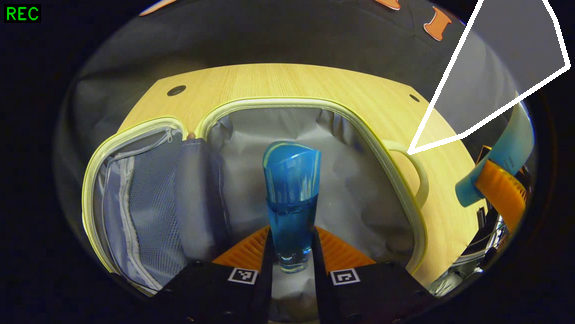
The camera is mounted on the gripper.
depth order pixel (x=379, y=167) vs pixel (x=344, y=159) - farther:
Pixel (x=344, y=159).
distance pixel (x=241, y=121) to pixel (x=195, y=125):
12.1 cm.
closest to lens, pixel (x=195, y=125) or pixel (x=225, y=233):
Pixel (x=225, y=233).
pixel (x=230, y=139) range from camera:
23.3 cm.
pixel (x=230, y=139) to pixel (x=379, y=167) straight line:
21.8 cm.
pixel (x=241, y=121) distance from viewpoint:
22.4 cm.
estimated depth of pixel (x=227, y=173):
20.9 cm.
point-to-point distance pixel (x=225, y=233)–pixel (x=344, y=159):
19.8 cm.
